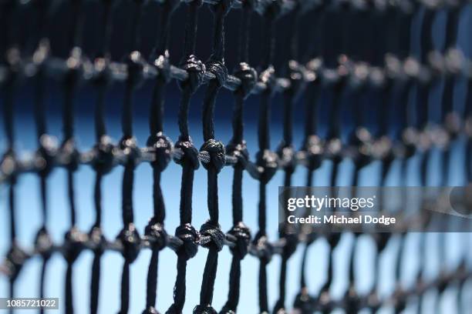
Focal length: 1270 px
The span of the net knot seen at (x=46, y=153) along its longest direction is 18 mm.
